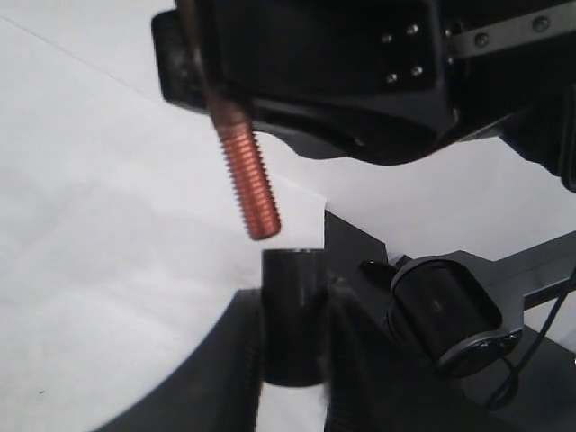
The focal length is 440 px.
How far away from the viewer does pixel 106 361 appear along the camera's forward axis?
340mm

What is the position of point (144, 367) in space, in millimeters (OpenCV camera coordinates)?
(-113, 134, 351)

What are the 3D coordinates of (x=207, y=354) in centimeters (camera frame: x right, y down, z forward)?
(-1.5, 2.9, 8.4)

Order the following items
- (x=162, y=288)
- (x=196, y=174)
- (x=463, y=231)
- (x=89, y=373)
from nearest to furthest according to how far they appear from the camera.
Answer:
1. (x=89, y=373)
2. (x=162, y=288)
3. (x=196, y=174)
4. (x=463, y=231)

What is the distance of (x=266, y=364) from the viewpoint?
0.107m

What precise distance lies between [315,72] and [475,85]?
1.86 inches

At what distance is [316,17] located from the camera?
0.365ft

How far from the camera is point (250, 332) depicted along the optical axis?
0.093 meters

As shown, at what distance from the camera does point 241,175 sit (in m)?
0.115

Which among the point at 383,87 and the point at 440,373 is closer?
the point at 383,87

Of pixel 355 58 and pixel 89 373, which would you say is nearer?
pixel 355 58

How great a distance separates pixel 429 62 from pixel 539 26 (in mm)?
30

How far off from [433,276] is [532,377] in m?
0.370

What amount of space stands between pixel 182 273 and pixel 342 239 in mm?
309

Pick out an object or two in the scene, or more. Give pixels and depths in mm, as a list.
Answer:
- black sleeve [292, 316]: 105 mm
- bolt [250, 171]: 114 mm

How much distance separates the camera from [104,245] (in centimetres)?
42.2

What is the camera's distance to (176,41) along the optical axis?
0.114 metres

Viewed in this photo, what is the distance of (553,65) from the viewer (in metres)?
0.119
